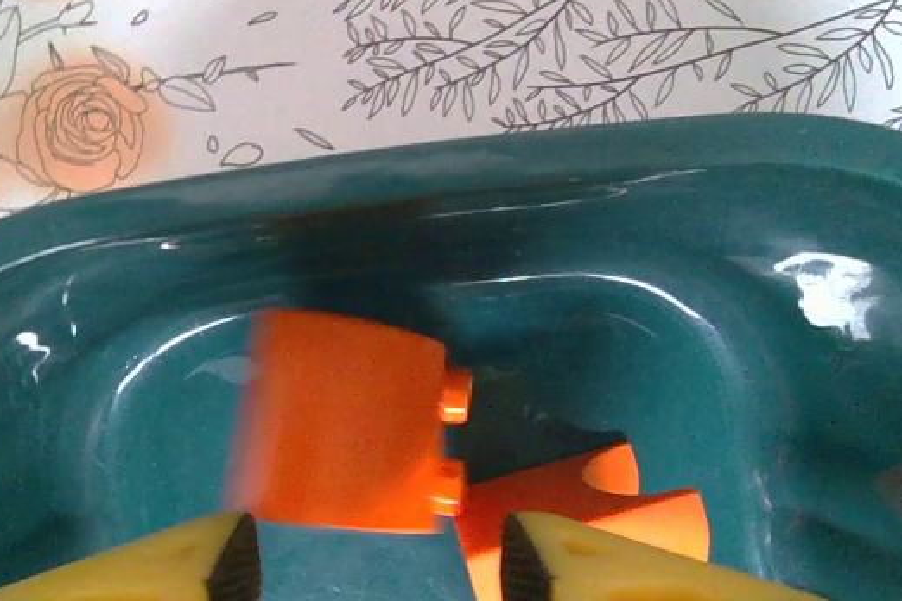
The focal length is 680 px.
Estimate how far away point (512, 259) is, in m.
0.123
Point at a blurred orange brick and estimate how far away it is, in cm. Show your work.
Position in the image: (346, 442)
Endpoints: (339, 528), (366, 321)
Span in the image = √((366 - 339)² + (528 - 321)²) = 209 px
True span ≈ 3.6 cm
Distance = focal length × true span / span in the image = 680 × 3.6 / 209 = 11.7 cm
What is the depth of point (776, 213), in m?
0.086
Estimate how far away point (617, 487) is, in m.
0.129
